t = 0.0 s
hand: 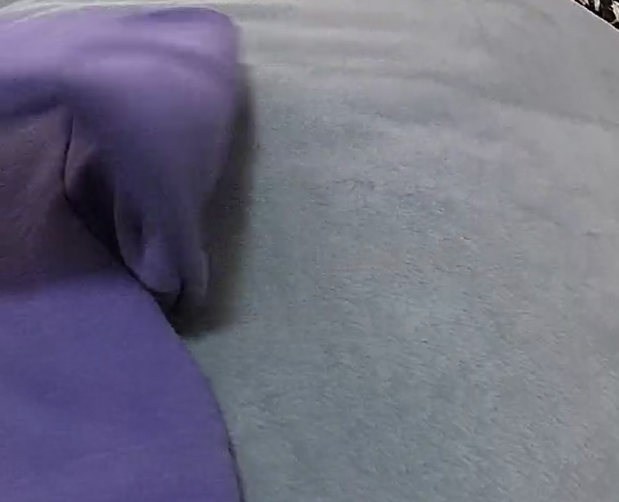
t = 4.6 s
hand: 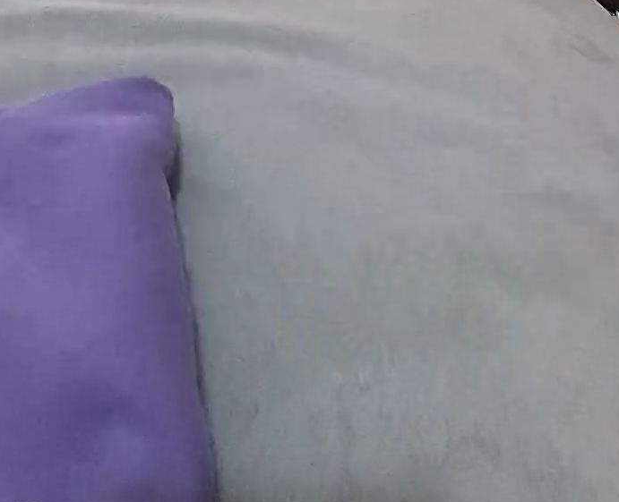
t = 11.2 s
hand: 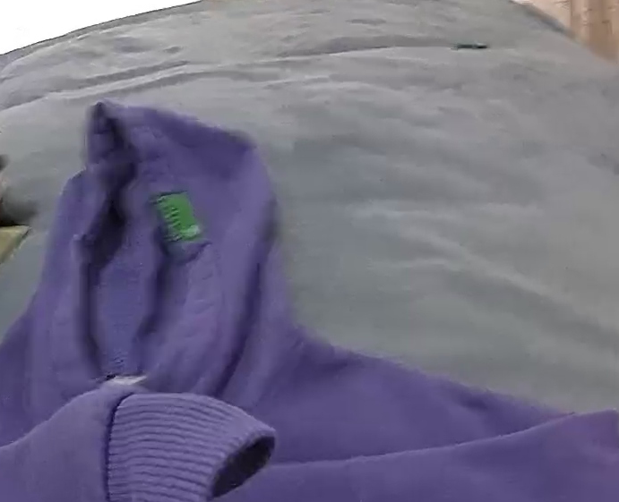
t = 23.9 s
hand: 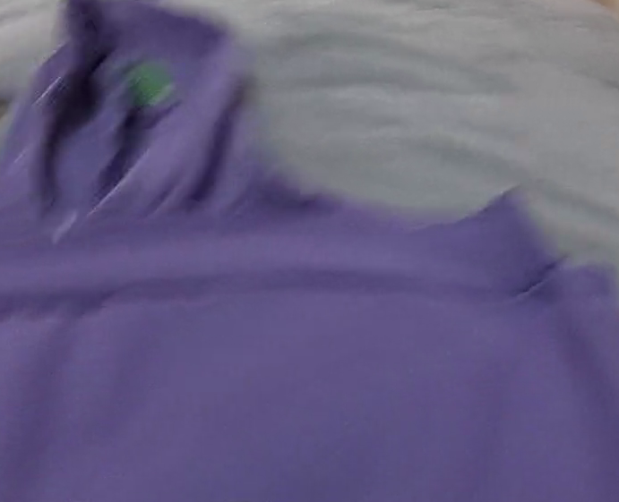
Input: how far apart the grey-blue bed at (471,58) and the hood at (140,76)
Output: approximately 29.7 centimeters
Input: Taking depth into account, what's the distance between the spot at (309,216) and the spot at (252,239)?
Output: approximately 3.6 centimeters
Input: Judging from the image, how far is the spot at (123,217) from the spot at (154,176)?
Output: approximately 3.1 centimeters
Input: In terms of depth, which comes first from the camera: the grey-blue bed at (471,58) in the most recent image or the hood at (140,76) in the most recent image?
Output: the hood
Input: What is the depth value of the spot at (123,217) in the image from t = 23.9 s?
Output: approximately 26.1 centimeters
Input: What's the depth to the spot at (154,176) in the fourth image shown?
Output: approximately 27.9 centimeters
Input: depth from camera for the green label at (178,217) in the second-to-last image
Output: approximately 38.8 centimeters
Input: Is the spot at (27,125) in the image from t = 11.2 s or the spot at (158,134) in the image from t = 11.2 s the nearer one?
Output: the spot at (158,134) in the image from t = 11.2 s
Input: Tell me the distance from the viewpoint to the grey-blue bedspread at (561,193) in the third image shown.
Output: approximately 45.4 centimeters
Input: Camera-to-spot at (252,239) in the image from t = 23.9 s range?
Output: approximately 26.7 centimeters
